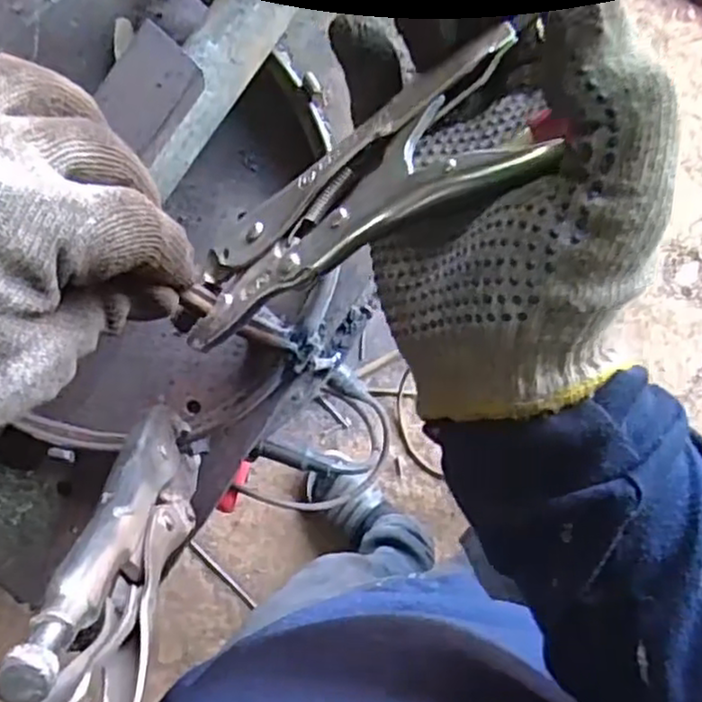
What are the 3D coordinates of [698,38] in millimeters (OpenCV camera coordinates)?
(588, -529, 1195)

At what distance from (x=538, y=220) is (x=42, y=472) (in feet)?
0.933

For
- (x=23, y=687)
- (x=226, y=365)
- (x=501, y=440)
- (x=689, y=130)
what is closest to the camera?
(x=23, y=687)

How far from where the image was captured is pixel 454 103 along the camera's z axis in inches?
10.19

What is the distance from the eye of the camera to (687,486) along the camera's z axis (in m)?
0.217

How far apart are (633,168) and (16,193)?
0.539 ft

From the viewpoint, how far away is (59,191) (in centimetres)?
20.3

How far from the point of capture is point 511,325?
0.669ft

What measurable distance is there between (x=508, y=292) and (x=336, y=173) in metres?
0.096

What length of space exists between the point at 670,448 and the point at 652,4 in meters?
1.232

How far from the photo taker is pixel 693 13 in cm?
119.9

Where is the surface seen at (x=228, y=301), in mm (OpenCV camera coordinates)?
(-47, -19, 273)

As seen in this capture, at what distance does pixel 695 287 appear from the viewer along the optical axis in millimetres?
1176

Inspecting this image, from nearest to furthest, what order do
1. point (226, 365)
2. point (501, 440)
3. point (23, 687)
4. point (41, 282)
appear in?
point (23, 687) → point (41, 282) → point (501, 440) → point (226, 365)

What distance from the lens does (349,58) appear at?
0.271m

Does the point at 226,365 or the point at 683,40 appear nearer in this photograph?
the point at 226,365

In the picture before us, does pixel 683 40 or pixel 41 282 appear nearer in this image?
pixel 41 282

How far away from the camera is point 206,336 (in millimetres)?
275

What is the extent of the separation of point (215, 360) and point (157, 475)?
9.1cm

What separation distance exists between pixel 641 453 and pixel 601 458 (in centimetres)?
1.1

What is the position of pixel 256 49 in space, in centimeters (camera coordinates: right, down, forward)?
(-4.3, -13.8, 32.3)

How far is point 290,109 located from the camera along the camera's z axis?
351 millimetres

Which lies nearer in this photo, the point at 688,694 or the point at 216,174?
the point at 688,694
